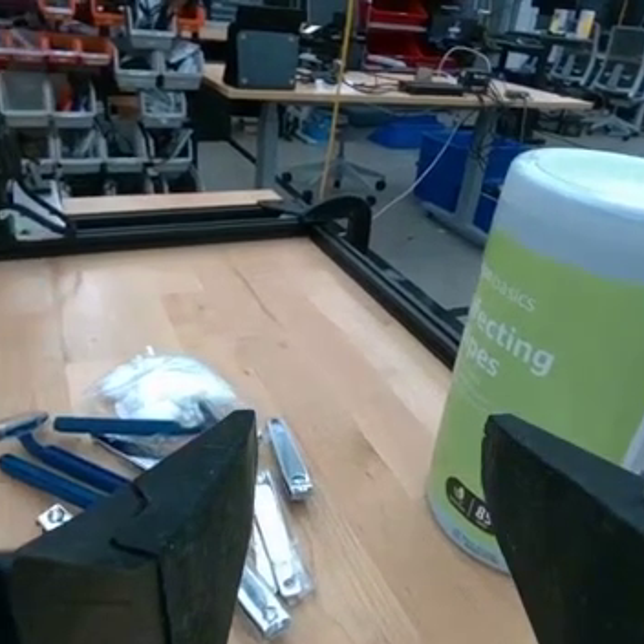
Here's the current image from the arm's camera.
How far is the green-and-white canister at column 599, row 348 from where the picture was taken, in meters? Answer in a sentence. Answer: It's roughly 0.249 metres from the lens.
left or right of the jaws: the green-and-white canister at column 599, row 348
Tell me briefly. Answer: From what I can see, right.
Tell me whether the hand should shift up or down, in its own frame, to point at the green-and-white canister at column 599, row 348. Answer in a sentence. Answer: You'd move down.
